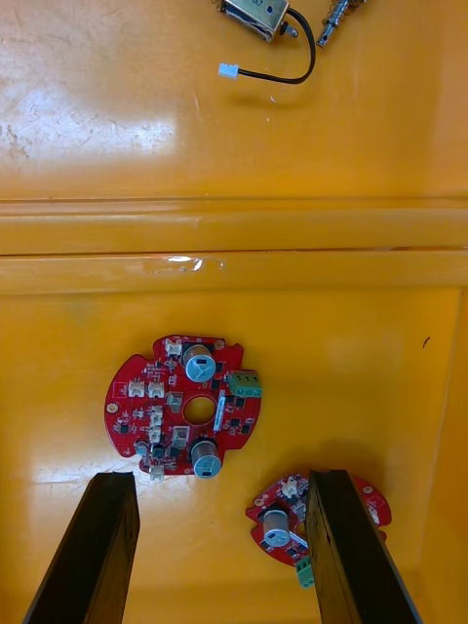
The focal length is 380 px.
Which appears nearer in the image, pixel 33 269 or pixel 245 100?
pixel 33 269

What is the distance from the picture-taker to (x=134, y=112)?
0.193 metres

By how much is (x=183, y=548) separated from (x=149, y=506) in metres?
0.042

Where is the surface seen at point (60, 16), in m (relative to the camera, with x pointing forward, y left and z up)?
(0.180, 0.078, 0.136)

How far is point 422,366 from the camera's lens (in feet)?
0.778

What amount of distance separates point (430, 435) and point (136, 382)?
193 millimetres

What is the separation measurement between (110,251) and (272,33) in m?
0.127

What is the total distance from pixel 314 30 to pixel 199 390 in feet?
0.648

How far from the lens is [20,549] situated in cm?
25.6

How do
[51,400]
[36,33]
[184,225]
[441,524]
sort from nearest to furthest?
1. [184,225]
2. [36,33]
3. [51,400]
4. [441,524]

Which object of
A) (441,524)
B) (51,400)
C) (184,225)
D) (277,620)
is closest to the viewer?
(184,225)

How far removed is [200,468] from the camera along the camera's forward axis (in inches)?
8.69

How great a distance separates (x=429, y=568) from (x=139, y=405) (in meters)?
0.240

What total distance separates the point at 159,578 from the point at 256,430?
0.135 metres

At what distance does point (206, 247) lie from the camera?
147 millimetres

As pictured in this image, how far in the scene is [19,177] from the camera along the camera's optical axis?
7.79 inches

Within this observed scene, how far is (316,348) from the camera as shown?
9.04 inches

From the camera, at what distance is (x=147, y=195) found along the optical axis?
203 millimetres

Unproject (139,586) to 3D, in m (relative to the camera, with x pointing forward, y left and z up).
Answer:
(0.269, 0.060, -0.202)

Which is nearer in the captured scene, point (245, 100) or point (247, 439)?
point (245, 100)

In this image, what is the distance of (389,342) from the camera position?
0.760ft

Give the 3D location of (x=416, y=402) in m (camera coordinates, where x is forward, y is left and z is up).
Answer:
(0.243, -0.123, -0.064)

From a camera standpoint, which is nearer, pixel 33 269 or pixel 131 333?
pixel 33 269
